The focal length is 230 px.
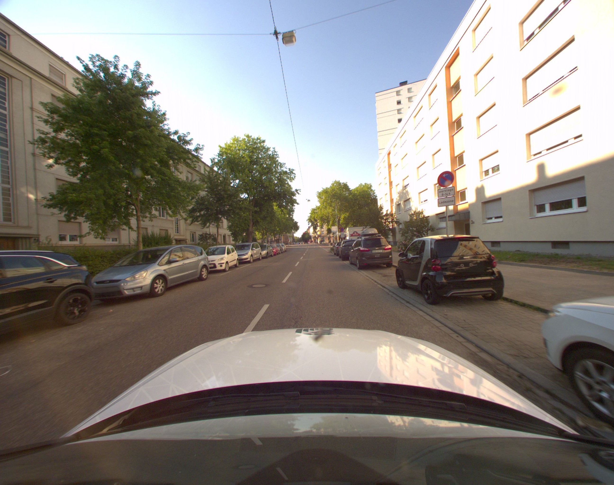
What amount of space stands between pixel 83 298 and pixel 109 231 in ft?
41.4

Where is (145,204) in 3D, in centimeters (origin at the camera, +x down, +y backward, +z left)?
(-213, -1372, 993)

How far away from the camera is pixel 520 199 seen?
471 inches

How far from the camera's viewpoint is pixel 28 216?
14.9 m

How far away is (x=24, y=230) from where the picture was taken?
1460 cm

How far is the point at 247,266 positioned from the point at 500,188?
1641cm

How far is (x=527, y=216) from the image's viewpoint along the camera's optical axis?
11.6m

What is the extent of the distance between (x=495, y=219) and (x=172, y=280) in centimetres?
1751

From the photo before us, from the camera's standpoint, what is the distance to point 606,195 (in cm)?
827

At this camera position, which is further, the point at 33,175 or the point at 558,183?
the point at 33,175

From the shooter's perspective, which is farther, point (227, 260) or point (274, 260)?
point (274, 260)

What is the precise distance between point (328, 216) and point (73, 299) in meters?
59.5

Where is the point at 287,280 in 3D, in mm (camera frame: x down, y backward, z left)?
(1532, -8961, 915)

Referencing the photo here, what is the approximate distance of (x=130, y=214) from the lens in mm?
14140

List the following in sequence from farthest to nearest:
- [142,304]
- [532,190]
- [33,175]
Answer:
[33,175]
[532,190]
[142,304]

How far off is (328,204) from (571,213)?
5422 cm

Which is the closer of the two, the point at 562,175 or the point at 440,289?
the point at 440,289

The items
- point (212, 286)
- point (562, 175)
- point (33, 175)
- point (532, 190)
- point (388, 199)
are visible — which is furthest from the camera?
point (388, 199)

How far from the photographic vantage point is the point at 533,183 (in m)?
11.2

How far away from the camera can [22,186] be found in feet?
48.2

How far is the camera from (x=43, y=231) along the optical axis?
15.5m

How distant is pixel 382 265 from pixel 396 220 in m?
20.0

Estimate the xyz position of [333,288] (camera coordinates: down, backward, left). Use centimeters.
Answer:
(152, -747, -72)
